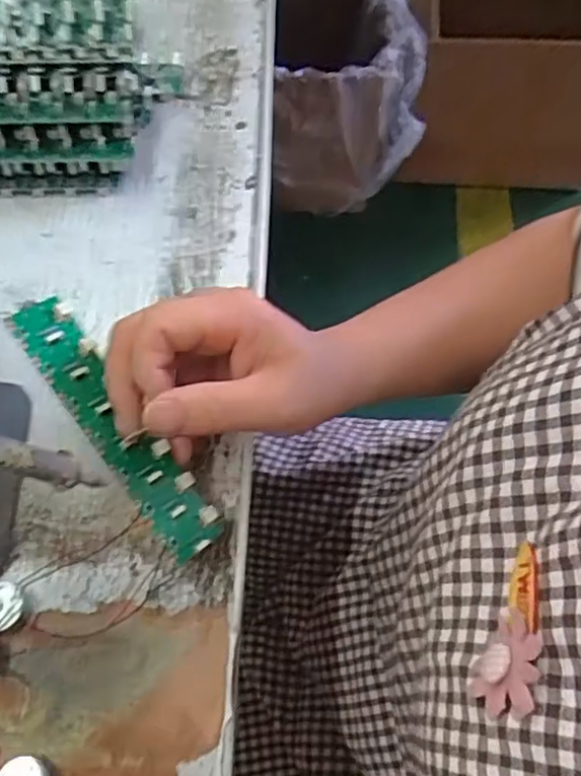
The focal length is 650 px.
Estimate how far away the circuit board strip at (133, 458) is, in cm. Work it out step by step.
Endpoints: (26, 302), (206, 550)
Actual size ≈ 14.3 cm
Size in pixels = √((206 - 26)² + (550 - 302)²) = 306 px
Depth = focal length · actual size / size in pixels = 650 · 14.3 / 306 = 30.4 cm
